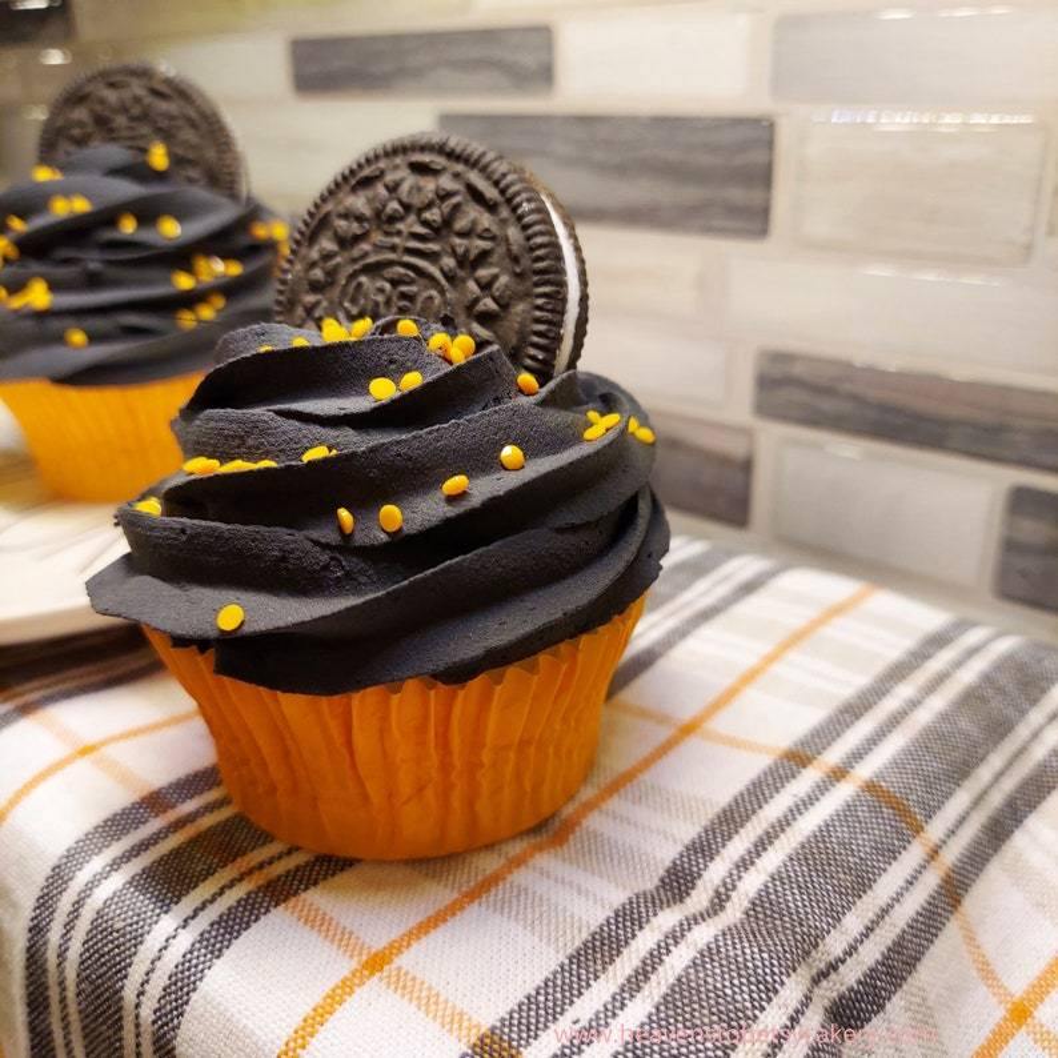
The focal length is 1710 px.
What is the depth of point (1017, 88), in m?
0.300
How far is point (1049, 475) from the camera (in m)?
0.321
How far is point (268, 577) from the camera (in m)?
0.231
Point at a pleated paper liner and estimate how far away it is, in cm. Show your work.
Pixel: (409, 750)
Opposite edges: (221, 766), (597, 730)
Apparent size = sqrt((597 - 221)^2 + (766 - 730)^2) = 378 px
Real size: about 5.4 cm
Distance from the camera = focal length * real size / apparent size = 1710 * 5.4 / 378 = 24.4 cm
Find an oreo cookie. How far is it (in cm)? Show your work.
Pixel: (441, 251)
Opposite edges: (303, 221), (585, 283)
Apparent size = sqrt((585 - 303)^2 + (283 - 221)^2) = 289 px
Real size: about 4.6 cm
Distance from the camera = focal length * real size / apparent size = 1710 * 4.6 / 289 = 27.2 cm
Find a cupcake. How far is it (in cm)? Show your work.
Pixel: (397, 568)
Opposite edges: (323, 850), (520, 179)
Apparent size = sqrt((520 - 323)^2 + (850 - 179)^2) = 699 px
Real size: about 9.8 cm
Distance from the camera = focal length * real size / apparent size = 1710 * 9.8 / 699 = 24.0 cm
